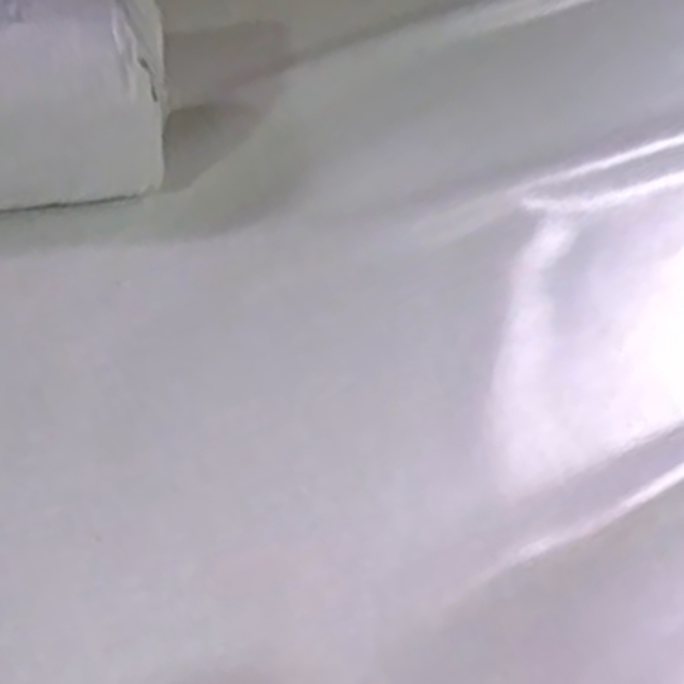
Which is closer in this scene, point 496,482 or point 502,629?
point 502,629

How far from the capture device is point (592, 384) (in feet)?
1.911

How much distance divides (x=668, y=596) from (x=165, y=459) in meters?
0.237

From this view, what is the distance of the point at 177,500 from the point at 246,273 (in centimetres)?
16.9

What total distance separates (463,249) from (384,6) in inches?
11.21

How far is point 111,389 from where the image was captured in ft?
1.924

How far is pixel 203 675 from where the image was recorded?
462mm

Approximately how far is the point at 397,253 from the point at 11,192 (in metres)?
0.234

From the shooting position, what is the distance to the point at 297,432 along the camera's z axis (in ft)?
1.804

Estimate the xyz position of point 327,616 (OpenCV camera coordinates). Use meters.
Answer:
(-0.006, 0.118, 0.483)

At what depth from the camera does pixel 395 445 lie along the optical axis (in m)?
0.546

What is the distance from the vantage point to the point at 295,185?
69.4 cm

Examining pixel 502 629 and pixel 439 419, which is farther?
pixel 439 419

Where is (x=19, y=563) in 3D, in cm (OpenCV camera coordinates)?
(-14.5, 9.9, 49.5)

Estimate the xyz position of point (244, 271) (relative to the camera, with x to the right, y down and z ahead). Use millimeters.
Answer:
(-56, -40, 645)

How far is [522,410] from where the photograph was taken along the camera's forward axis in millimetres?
565

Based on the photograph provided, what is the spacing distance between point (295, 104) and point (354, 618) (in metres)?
0.393

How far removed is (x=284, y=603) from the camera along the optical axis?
486mm

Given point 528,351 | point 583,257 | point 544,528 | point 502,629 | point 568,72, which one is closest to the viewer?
point 502,629

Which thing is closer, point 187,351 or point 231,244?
point 187,351

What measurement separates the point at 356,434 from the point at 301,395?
38 millimetres

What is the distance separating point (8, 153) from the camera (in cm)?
64.7

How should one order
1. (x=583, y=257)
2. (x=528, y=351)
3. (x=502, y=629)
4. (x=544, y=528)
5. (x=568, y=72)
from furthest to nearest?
1. (x=568, y=72)
2. (x=583, y=257)
3. (x=528, y=351)
4. (x=544, y=528)
5. (x=502, y=629)
